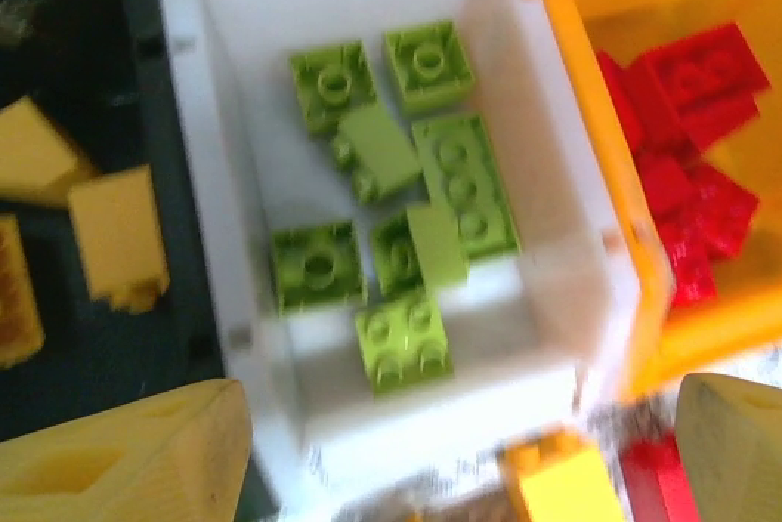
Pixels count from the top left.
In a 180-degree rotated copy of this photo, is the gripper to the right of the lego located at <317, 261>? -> No
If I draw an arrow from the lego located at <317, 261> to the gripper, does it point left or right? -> Right
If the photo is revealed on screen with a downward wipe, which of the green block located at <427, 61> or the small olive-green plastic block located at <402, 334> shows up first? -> The green block
